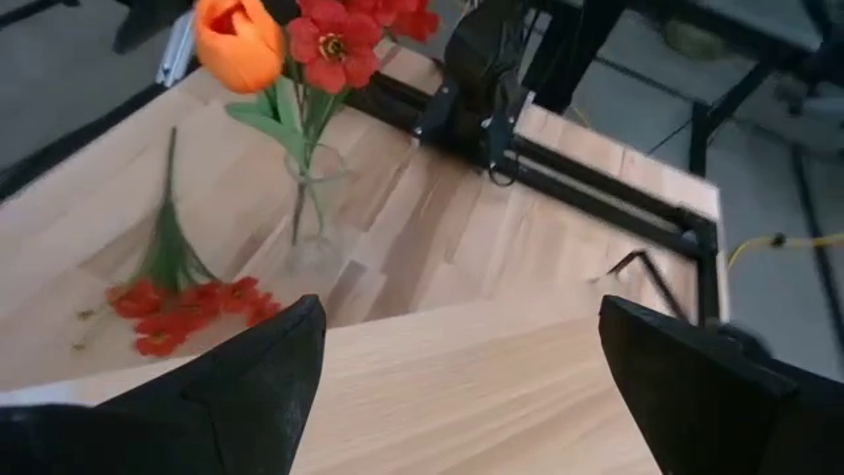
Q: Check whether the orange flower located at <239, 32> sits less than 100 millimetres away from the jaw tips.
A: no
